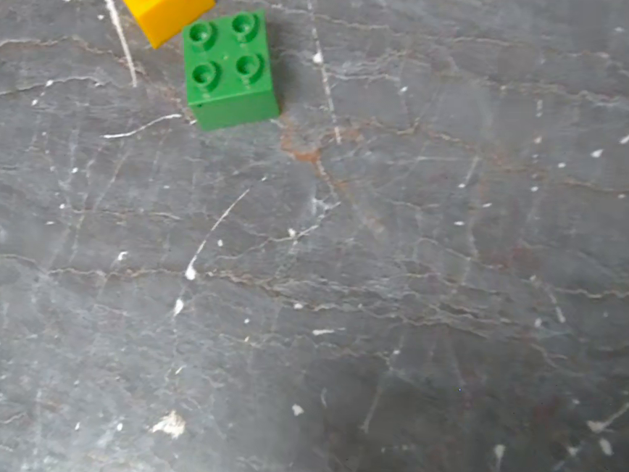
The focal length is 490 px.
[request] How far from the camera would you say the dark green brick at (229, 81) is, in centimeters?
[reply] 17.5 cm
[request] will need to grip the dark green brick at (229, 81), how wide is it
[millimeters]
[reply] 31 mm
